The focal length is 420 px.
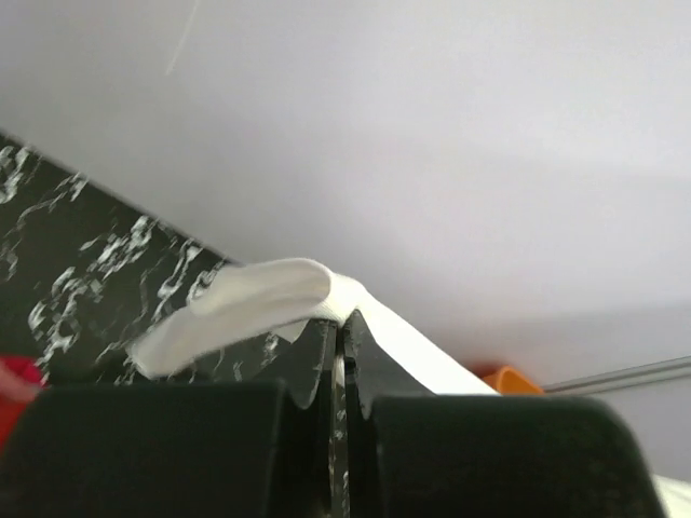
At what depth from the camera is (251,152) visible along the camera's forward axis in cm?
48.4

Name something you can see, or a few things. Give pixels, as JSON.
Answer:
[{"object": "pinched cloth", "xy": [270, 297]}]

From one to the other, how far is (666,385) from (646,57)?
0.716m

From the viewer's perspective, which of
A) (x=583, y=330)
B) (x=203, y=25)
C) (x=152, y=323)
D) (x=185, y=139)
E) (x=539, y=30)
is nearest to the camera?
(x=539, y=30)

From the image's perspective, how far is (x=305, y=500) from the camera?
0.061 metres

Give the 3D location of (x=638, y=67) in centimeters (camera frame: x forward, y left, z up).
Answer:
(36.0, -25.2, 16.9)

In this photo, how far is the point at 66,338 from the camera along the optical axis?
18.42 inches

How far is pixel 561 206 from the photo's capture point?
19.77 inches

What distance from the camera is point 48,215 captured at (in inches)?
19.80

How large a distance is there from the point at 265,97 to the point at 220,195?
0.566 feet

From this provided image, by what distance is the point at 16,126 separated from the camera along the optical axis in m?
0.493

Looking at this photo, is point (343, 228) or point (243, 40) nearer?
point (243, 40)

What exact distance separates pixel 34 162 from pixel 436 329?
0.668m

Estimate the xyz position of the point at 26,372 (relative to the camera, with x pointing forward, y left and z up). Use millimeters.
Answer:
(420, 324, -111)

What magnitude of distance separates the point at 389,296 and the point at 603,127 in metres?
0.398

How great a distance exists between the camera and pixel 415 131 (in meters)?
0.437

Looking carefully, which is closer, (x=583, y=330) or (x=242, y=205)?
(x=242, y=205)

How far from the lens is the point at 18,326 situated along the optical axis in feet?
1.446
